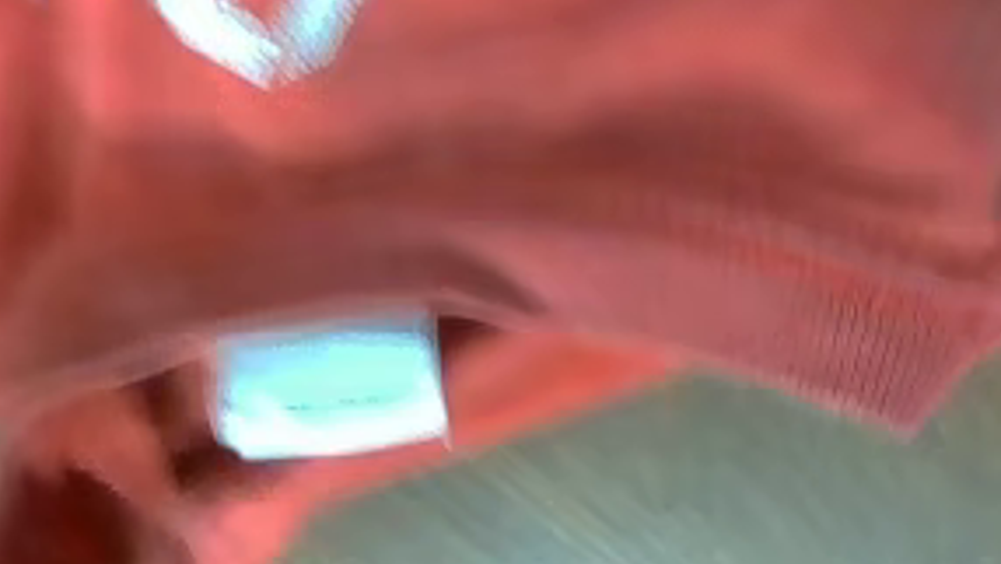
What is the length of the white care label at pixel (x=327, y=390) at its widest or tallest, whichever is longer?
It's 3.4 centimeters long.
